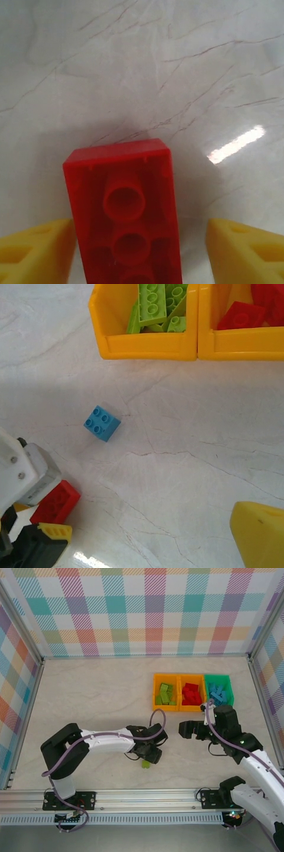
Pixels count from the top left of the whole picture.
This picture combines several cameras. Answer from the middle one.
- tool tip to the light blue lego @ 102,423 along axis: 187 mm
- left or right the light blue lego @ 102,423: left
